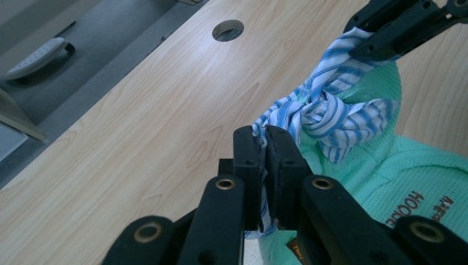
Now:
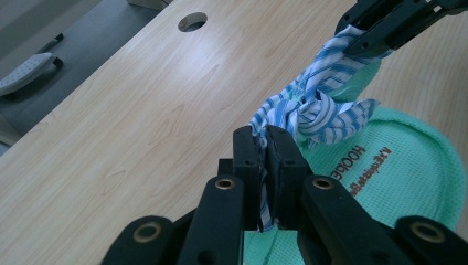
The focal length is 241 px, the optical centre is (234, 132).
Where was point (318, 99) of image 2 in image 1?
moved
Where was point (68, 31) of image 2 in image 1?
[81, 17]
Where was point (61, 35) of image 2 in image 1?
[74, 22]
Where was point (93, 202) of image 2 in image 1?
hidden
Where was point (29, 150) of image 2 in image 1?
[58, 160]
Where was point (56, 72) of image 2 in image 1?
[68, 57]
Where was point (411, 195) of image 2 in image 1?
out of view
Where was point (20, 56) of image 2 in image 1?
[34, 43]
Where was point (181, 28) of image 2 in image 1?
[215, 35]
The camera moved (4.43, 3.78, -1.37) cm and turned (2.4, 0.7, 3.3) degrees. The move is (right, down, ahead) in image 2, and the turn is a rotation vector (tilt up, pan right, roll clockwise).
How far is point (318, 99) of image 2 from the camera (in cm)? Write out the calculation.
In image 1: it moved, so can't triangulate
Depth ≈ 11.4 cm
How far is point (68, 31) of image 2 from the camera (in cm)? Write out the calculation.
In image 1: (81, 17)
Lens distortion: small
Corrected for the turn = (81, 17) rotated by (-2.4, -0.7, -3.3) degrees = (74, 37)
Shift in x = 74 − 68 = 6 px, too small to triangulate
Depth ≈ 164.6 cm
